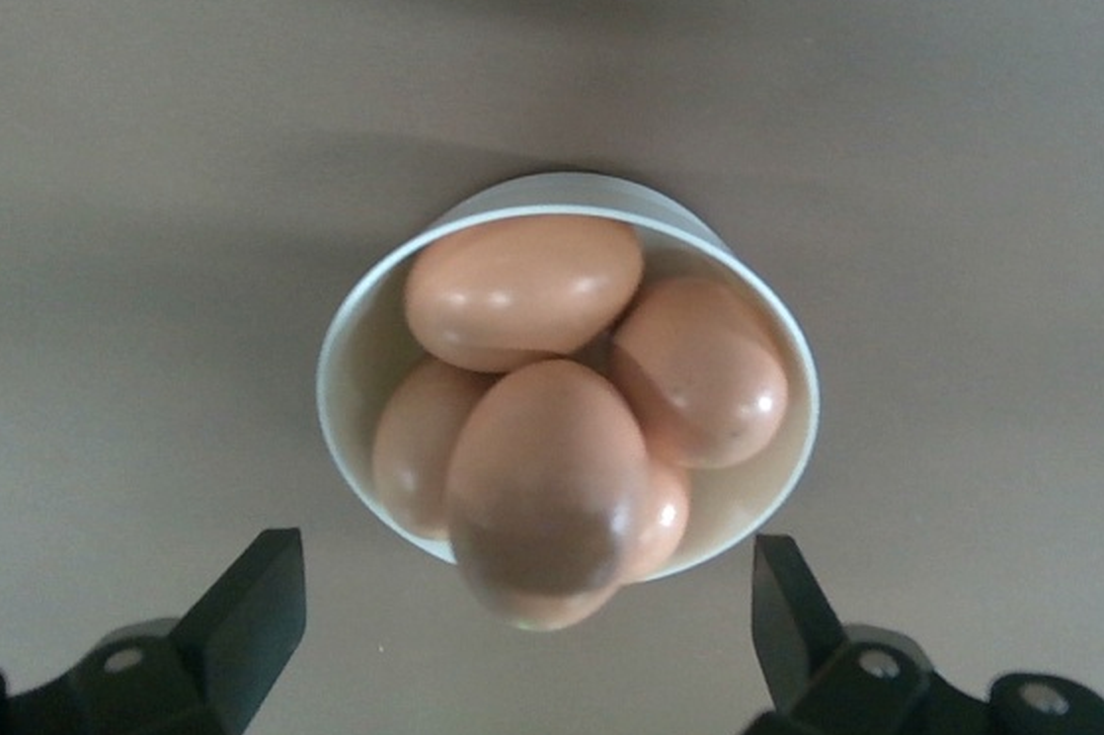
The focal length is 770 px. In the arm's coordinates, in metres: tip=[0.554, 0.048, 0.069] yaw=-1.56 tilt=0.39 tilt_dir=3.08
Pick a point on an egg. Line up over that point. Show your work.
Egg: pixel (546, 487)
Where the gripper would land: (537, 552)
Error right in the image ≈ 0.002 m
Error up in the image ≈ 0.013 m
Image right, in the arm's axes = (cos(yaw), sin(yaw)) = (cos(-1.56), sin(-1.56)) = (0.011, -1.000)
Image up, in the arm's axes = (-sin(yaw), cos(yaw)) = (1.000, 0.011)
Move = error right · image right + error up · image up = 0.002 · (0.011, -1.000) + 0.013 · (1.000, 0.011) = (0.013, -0.002) m
New position = tip + move = (0.554, 0.048) + (0.013, -0.002) = (0.567, 0.046) m
Length of the move = √(0.013² + (-0.002)²) = 0.013 m
Lined up before the move (within 0.02 m)? 0.013 < 0.02, so yes
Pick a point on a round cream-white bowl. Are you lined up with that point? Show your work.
Round cream-white bowl: pixel (354, 372)
Where the gripper would land: (537, 552)
Error right in the image ≈ -0.048 m
Error up in the image ≈ 0.019 m
Image right, in the arm's axes = (cos(yaw), sin(yaw)) = (cos(-1.56), sin(-1.56)) = (0.011, -1.000)
Image up, in the arm's axes = (-sin(yaw), cos(yaw)) = (1.000, 0.011)
Move = error right · image right + error up · image up = -0.048 · (0.011, -1.000) + 0.019 · (1.000, 0.011) = (0.018, 0.048) m
New position = tip + move = (0.554, 0.048) + (0.018, 0.048) = (0.572, 0.096) m
Length of the move = √(0.018² + 0.048²) = 0.051 m
Lined up (within 0.02 m)? 0.051 ≥ 0.02, so no
